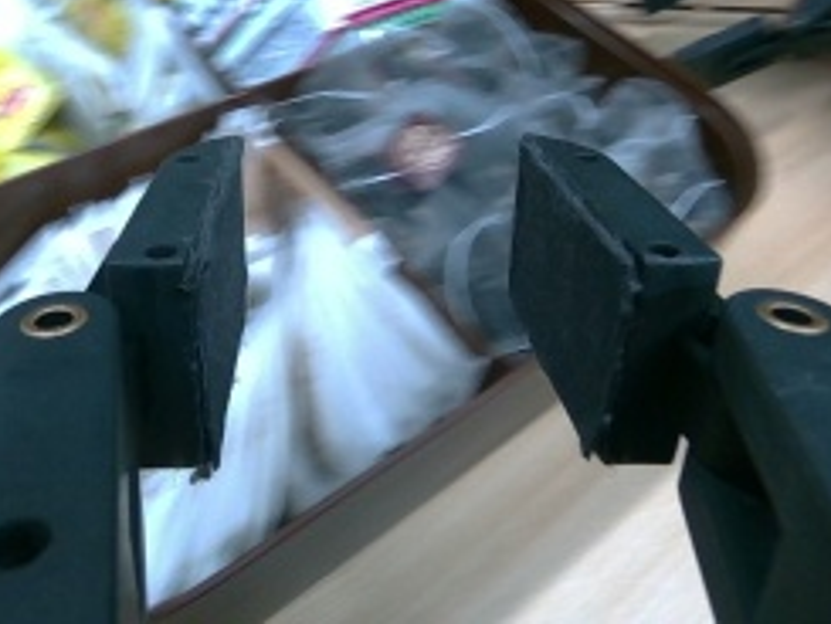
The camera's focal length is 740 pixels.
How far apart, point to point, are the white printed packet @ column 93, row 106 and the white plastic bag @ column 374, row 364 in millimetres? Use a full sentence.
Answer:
A string stretched from the white printed packet @ column 93, row 106 to the white plastic bag @ column 374, row 364 would measure 126 millimeters.
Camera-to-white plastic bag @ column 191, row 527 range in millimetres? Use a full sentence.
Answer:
Looking through the camera, the white plastic bag @ column 191, row 527 is about 156 millimeters away.
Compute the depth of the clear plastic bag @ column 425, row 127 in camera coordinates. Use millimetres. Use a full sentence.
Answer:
The estimated depth of the clear plastic bag @ column 425, row 127 from the camera is 224 millimeters.
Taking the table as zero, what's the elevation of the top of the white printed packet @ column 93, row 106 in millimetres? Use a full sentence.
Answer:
The top of the white printed packet @ column 93, row 106 is 55 millimeters above the table.
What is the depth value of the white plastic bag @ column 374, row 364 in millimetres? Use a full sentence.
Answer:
The white plastic bag @ column 374, row 364 appears at a camera distance of 176 millimeters.
